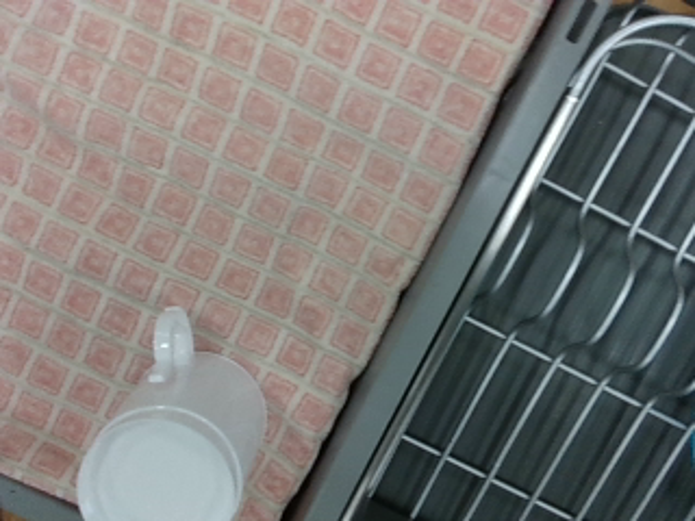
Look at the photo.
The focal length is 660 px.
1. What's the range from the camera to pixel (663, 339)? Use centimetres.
41.1 centimetres
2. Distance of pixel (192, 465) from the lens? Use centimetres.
28.1 centimetres
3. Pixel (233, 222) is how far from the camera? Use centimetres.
34.5 centimetres
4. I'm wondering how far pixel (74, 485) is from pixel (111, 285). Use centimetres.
10.3 centimetres
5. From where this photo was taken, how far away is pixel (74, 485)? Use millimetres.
341 millimetres
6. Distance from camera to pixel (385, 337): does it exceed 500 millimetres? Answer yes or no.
No
